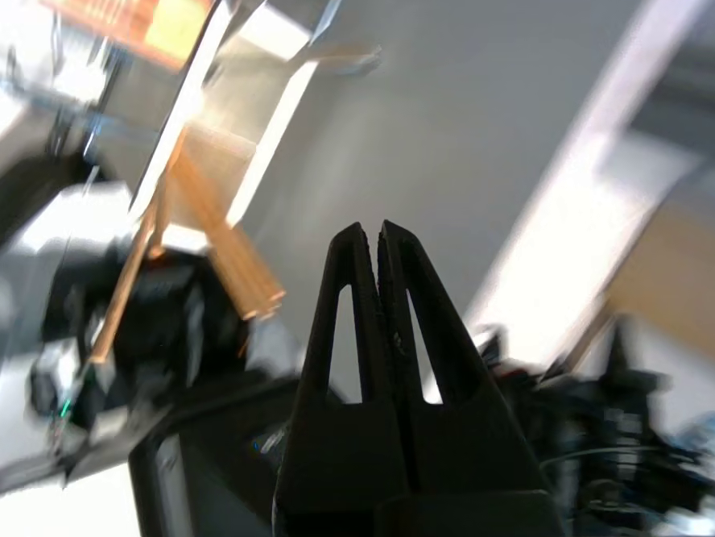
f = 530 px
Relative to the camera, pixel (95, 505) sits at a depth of 44 centimeters.
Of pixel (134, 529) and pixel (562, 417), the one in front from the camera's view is pixel (562, 417).
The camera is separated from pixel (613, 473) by 38 centimeters.
